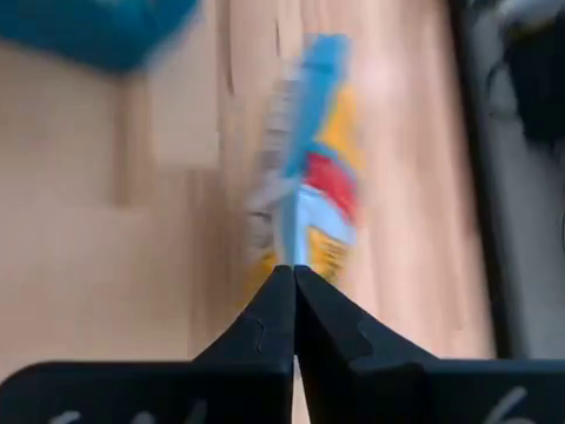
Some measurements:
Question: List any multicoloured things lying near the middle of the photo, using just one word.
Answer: Packet

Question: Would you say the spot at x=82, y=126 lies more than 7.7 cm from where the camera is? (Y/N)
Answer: Y

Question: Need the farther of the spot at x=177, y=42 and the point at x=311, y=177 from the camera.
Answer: The spot at x=177, y=42

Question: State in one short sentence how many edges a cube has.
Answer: A cube has twelve edges.

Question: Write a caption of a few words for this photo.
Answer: Blurry colourful packet on a wooden surface

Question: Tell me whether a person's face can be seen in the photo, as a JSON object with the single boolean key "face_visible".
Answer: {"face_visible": false}

